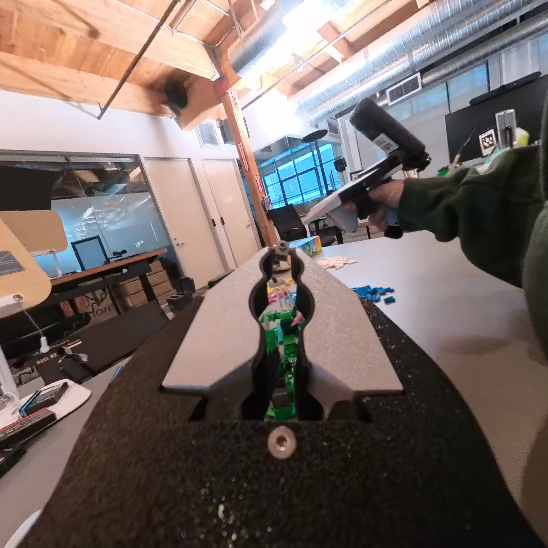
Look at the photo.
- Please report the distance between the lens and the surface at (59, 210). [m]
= 3.19
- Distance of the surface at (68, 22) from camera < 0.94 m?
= no
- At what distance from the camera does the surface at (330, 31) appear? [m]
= 3.77
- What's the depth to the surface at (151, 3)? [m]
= 2.71
